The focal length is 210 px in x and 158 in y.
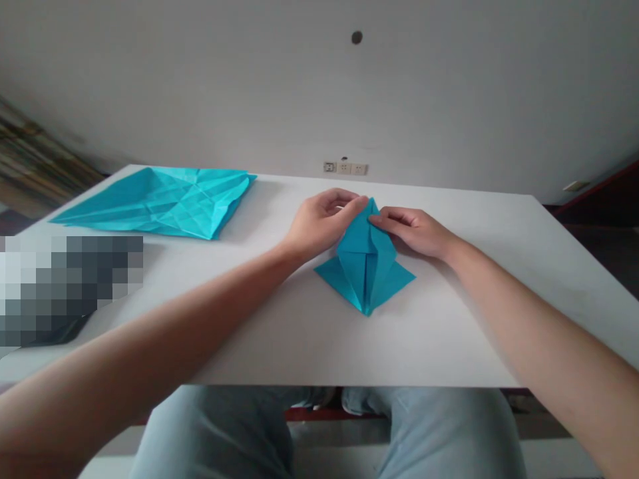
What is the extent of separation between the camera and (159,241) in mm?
327

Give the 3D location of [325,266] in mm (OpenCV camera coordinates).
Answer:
(10, 51, 299)

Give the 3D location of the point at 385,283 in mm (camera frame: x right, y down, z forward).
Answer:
(87, 76, 261)

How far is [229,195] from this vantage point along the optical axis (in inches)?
15.29

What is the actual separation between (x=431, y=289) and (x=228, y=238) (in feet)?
1.027

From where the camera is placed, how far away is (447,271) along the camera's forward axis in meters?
0.284

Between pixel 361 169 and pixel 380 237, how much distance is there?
1075mm

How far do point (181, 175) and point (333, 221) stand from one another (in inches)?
14.12

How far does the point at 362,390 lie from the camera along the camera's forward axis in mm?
566

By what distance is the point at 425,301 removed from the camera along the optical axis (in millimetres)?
251

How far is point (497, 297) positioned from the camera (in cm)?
20.6

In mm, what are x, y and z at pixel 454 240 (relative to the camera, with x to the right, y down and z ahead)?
(173, 1, 243)

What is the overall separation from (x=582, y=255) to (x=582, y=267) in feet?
0.131

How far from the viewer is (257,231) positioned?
350 millimetres

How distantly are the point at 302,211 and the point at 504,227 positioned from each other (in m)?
0.386

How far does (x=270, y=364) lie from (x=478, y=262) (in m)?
0.282

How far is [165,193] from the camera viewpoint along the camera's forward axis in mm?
408

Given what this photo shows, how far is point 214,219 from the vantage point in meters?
0.353
